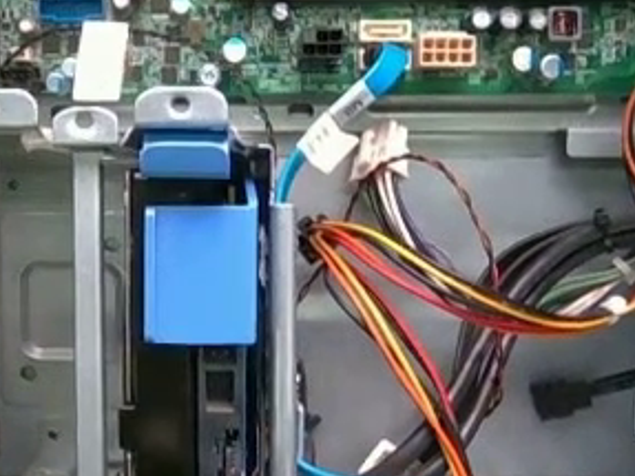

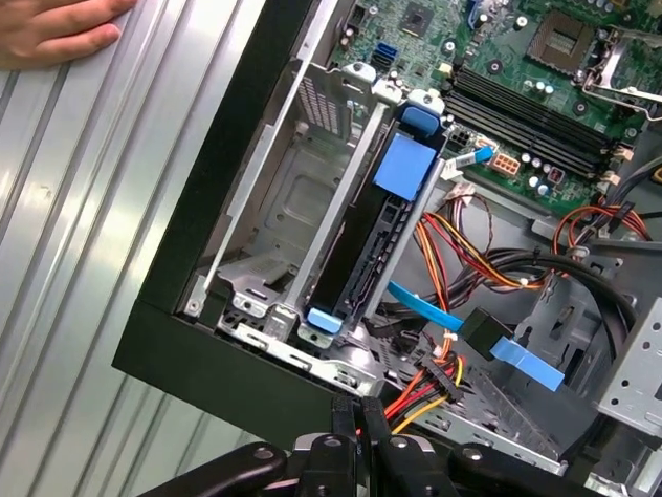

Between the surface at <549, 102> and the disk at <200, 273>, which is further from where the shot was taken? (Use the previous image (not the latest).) the surface at <549, 102>
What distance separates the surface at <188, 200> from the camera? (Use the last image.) about 18.3 cm
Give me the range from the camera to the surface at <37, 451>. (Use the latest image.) about 37.9 cm
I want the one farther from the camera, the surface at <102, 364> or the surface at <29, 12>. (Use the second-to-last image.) the surface at <29, 12>
